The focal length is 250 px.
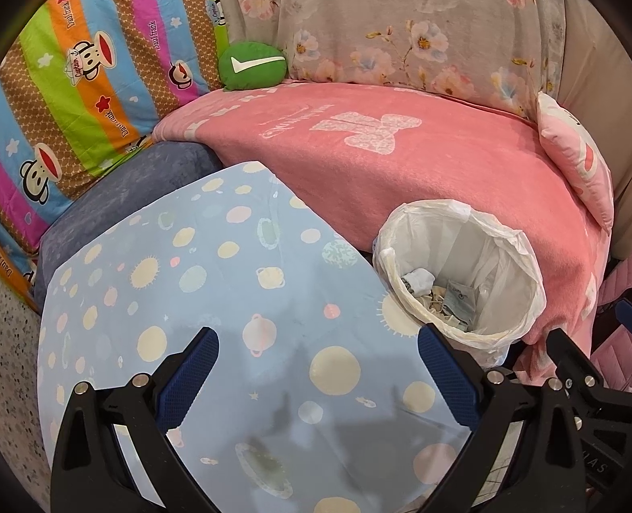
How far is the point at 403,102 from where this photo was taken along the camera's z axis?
674 mm

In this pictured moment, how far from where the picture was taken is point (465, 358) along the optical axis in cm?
7.7

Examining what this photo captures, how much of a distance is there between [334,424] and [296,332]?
11.1 centimetres

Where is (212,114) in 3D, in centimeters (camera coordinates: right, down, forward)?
(-38.3, -52.7, 75.4)

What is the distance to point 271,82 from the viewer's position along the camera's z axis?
1008mm

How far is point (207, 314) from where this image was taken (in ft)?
0.95

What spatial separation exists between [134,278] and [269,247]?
0.24 meters

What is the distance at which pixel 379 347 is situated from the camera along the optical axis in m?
0.25

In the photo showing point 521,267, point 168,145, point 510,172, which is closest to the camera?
point 521,267

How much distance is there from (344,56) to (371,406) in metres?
1.22

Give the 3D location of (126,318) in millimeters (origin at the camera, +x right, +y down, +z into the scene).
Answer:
(-288, 95, 288)

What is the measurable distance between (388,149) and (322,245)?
10.21 inches

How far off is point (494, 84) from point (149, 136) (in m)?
1.44

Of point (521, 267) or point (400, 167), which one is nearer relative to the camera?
point (521, 267)

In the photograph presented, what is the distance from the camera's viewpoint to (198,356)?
0.09m

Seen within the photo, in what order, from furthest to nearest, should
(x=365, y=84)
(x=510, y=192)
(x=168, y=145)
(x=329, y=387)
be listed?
(x=365, y=84) → (x=168, y=145) → (x=510, y=192) → (x=329, y=387)

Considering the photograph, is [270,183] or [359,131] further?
[359,131]

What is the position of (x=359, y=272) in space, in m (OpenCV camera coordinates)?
(0.057, 0.020, 0.317)

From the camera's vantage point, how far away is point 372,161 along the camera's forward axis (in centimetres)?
43.3

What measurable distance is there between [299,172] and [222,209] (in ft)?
0.66

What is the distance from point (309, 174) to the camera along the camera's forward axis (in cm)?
52.3

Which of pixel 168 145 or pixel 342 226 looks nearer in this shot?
pixel 342 226

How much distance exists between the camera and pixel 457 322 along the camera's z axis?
1.319ft
